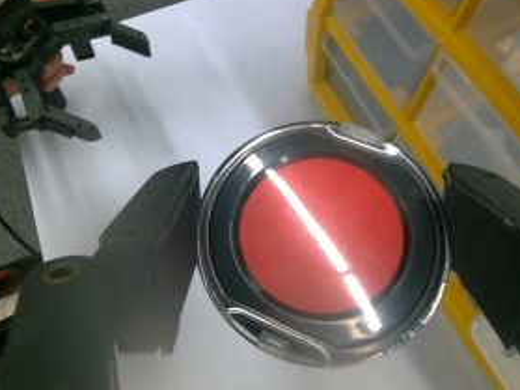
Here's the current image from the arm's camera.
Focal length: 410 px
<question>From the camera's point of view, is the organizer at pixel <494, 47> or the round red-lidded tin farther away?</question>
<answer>Farther: the organizer</answer>
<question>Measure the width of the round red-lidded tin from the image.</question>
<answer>5.2 centimeters or so.</answer>
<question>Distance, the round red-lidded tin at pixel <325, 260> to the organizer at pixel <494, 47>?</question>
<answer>Looks like 17.4 centimeters.</answer>
